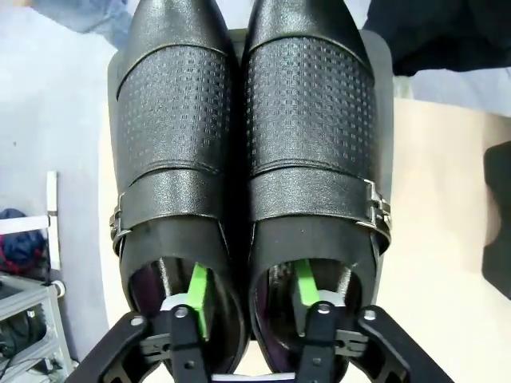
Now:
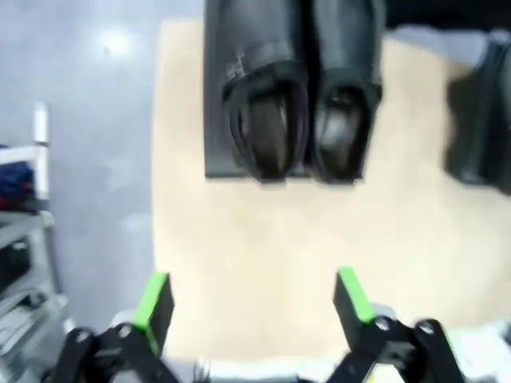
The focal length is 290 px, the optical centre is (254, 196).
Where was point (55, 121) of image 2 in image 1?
[65, 191]
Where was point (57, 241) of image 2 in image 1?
[71, 310]
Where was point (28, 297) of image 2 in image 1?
[43, 361]
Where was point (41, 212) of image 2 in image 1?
[53, 283]
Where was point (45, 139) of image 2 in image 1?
[56, 208]
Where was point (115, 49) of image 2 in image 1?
hidden
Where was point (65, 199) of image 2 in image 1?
[78, 271]
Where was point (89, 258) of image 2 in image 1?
[103, 330]
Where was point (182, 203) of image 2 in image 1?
hidden
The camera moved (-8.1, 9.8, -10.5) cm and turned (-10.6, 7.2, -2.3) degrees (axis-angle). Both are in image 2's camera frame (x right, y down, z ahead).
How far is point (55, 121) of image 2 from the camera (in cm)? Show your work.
In image 1: (65, 191)
Lens distortion: too large to triangulate
Depth ≈ 120.0 cm
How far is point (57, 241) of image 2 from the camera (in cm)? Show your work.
In image 1: (71, 310)
Lens distortion: too large to triangulate
Depth ≈ 130.6 cm
